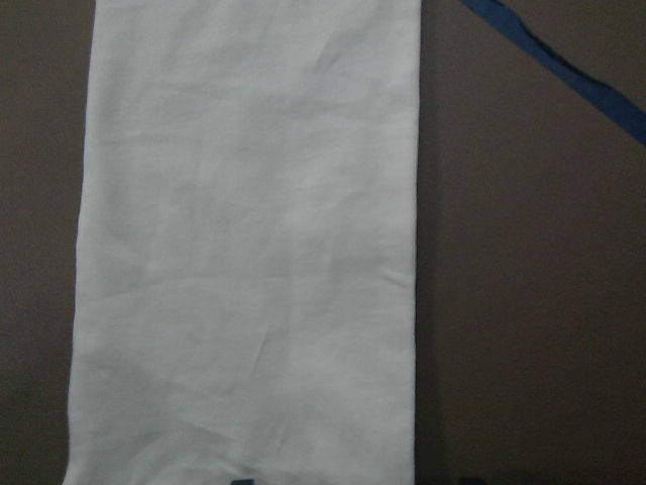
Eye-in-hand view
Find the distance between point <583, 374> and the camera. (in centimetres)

about 15 cm

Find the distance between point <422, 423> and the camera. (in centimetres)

about 15 cm

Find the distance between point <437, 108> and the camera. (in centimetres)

about 17 cm

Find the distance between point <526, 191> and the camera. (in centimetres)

about 16 cm

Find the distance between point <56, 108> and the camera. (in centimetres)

about 18 cm

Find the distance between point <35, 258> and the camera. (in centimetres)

about 18 cm

